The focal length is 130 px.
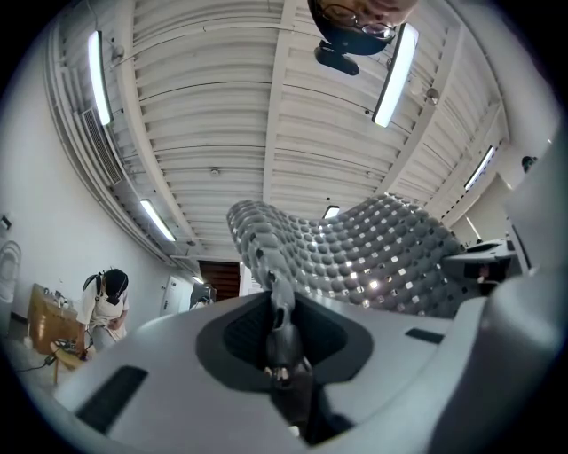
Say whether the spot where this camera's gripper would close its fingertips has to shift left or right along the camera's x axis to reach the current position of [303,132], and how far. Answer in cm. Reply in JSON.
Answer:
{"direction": "right", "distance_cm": 22.4}

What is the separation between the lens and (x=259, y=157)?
1.590 meters

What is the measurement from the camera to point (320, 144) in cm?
148.7

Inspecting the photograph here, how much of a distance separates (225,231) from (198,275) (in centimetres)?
295.6

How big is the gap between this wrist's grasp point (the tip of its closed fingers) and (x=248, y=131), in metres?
1.715

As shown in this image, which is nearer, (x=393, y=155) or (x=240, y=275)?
(x=393, y=155)

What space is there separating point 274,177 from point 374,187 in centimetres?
170.0

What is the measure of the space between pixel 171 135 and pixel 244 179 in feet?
3.745

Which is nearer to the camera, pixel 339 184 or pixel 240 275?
pixel 339 184

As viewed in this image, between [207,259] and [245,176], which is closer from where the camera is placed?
[245,176]

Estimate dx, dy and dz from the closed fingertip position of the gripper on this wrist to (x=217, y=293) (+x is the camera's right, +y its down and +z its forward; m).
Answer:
(-2.025, 2.007, 3.587)

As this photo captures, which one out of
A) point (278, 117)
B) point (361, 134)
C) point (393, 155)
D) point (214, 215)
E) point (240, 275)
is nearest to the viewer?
point (278, 117)

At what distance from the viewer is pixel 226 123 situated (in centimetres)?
121.4

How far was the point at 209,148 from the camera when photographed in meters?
1.417

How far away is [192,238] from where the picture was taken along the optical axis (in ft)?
8.789

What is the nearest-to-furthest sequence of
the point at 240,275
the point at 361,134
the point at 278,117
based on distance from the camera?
the point at 278,117 < the point at 361,134 < the point at 240,275

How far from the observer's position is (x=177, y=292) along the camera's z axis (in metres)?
3.853

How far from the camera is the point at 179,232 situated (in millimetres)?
2626

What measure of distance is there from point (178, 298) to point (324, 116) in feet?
20.639

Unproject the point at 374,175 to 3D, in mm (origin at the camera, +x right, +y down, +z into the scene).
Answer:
(1444, -837, 1825)

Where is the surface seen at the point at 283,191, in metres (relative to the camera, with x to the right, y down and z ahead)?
(0.007, -0.568, 2.042)

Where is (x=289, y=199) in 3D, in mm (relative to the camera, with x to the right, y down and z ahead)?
(110, -472, 2183)

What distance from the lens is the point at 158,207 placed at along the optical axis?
2026 mm

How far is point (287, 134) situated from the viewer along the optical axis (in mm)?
1380

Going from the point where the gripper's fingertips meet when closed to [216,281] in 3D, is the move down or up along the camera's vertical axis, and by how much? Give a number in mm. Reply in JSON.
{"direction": "down", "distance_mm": 1619}

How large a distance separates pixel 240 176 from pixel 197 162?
0.622 meters

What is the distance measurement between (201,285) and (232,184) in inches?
109.10
